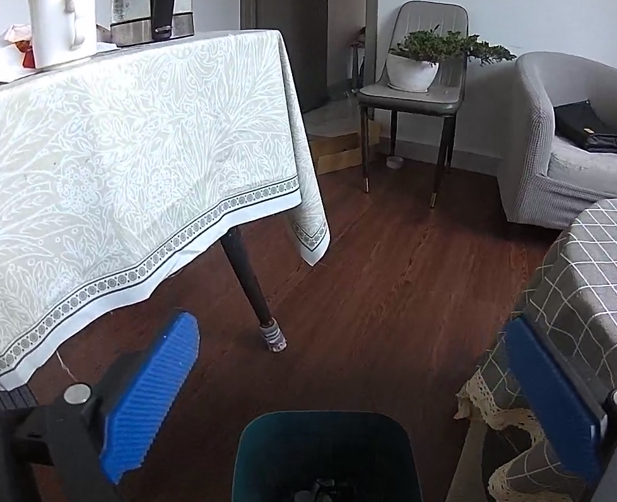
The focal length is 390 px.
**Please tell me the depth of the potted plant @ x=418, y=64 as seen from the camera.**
1363 mm

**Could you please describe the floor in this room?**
The floor is a dark reddish-brown wood-look surface.

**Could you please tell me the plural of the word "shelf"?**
The plural of "shelf" is "shelves".

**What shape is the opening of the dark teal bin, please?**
It looks roughly rectangular with rounded corners.

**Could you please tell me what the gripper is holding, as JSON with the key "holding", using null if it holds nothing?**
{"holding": null}

